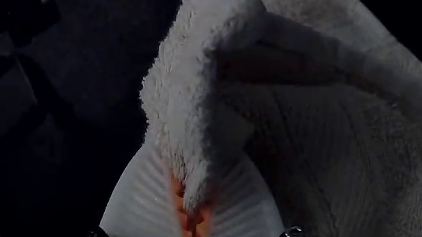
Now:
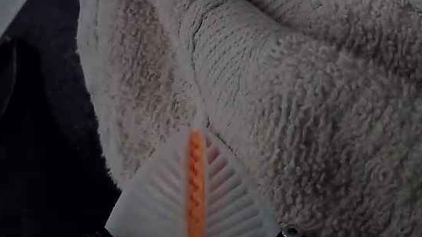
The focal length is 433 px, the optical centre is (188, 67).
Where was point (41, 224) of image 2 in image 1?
[77, 170]
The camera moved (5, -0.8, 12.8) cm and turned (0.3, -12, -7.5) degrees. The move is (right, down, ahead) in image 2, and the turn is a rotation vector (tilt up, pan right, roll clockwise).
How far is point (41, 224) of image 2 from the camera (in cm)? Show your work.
In image 1: (77, 170)
Lens distortion: too large to triangulate
Depth ~ 20.1 cm
